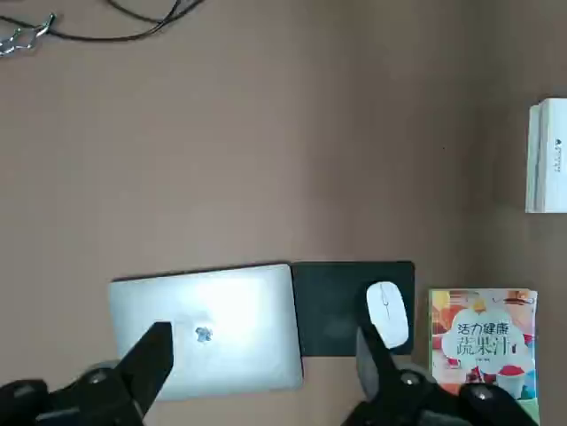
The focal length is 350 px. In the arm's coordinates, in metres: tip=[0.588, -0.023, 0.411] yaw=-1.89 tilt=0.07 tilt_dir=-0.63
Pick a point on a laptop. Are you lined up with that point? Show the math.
Laptop: at (231, 317)
Where the gripper would land: (279, 233)
Offset right in the image ≈ -0.079 m
Offset up in the image ≈ -0.137 m
Image right, in the arm's axes = (cos(yaw), sin(yaw)) = (cos(-1.89), sin(-1.89)) = (-0.314, -0.949)
Image up, in the arm's axes = (-sin(yaw), cos(yaw)) = (0.949, -0.314)
Move = offset right * image right + offset up * image up = -0.079 * (-0.314, -0.949) + (-0.137) * (0.949, -0.314) = (-0.105, 0.118) m
New position = tip + move = (0.588, -0.023) + (-0.105, 0.118) = (0.483, 0.095) m
Length of the move = sqrt((-0.105)^2 + 0.118^2) = 0.158 m
Lined up (within 0.02 m)? 0.158 >= 0.02, so no
